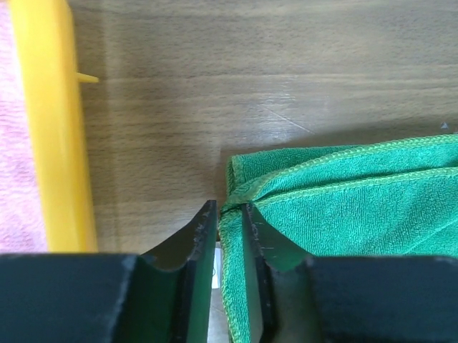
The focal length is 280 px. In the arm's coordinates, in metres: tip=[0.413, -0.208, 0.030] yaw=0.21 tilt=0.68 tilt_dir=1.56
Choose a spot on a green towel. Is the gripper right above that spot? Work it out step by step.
Green towel: at (383, 198)
Where the gripper would land: (226, 203)
Offset right in the image ≈ 0.094 m
Offset up in the image ≈ -0.003 m
Image right, in the arm's axes = (cos(yaw), sin(yaw)) = (cos(0.21), sin(0.21)) = (0.978, 0.208)
Image up, in the arm's axes = (-sin(yaw), cos(yaw)) = (-0.208, 0.978)
Move = offset right × image right + offset up × image up = 0.094 × (0.978, 0.208) + (-0.003) × (-0.208, 0.978) = (0.093, 0.017) m
New position = tip + move = (0.413, -0.208) + (0.093, 0.017) = (0.506, -0.191) m
Distance to move = √(0.093² + 0.017²) = 0.095 m
Lined up (within 0.02 m)? 0.095 ≥ 0.02, so no
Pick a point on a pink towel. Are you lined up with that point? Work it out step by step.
Pink towel: at (23, 235)
Where the gripper would land: (226, 203)
Offset right in the image ≈ -0.099 m
Offset up in the image ≈ -0.008 m
Image right, in the arm's axes = (cos(yaw), sin(yaw)) = (cos(0.21), sin(0.21)) = (0.978, 0.208)
Image up, in the arm's axes = (-sin(yaw), cos(yaw)) = (-0.208, 0.978)
Move = offset right × image right + offset up × image up = -0.099 × (0.978, 0.208) + (-0.008) × (-0.208, 0.978) = (-0.095, -0.028) m
New position = tip + move = (0.413, -0.208) + (-0.095, -0.028) = (0.318, -0.236) m
Distance to move = √((-0.095)² + (-0.028)²) = 0.099 m
Lined up (within 0.02 m)? 0.099 ≥ 0.02, so no
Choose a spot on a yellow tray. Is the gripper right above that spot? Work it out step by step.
Yellow tray: at (41, 21)
Where the gripper would land: (226, 203)
Offset right in the image ≈ -0.058 m
Offset up in the image ≈ 0.074 m
Image right, in the arm's axes = (cos(yaw), sin(yaw)) = (cos(0.21), sin(0.21)) = (0.978, 0.208)
Image up, in the arm's axes = (-sin(yaw), cos(yaw)) = (-0.208, 0.978)
Move = offset right × image right + offset up × image up = -0.058 × (0.978, 0.208) + 0.074 × (-0.208, 0.978) = (-0.072, 0.060) m
New position = tip + move = (0.413, -0.208) + (-0.072, 0.060) = (0.341, -0.148) m
Distance to move = √((-0.072)² + 0.060²) = 0.094 m
Lined up (within 0.02 m)? 0.094 ≥ 0.02, so no
